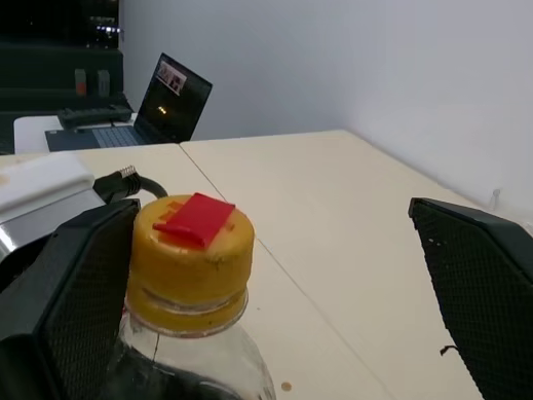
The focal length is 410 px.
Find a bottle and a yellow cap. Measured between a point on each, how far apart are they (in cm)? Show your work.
Bottle: pixel (184, 363), depth ≈ 9.6 cm
Yellow cap: pixel (186, 288), depth ≈ 8.7 cm
Difference in the image plane ≈ 2.0 cm
Depth difference = 9.6 - 8.7 = 0.9 cm
Distance = √(difference in the image plane² + depth difference²) = √(2.0² + 0.9²) = 2.2 cm
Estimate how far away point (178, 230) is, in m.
0.089
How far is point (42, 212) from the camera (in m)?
0.122
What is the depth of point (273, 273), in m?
0.437
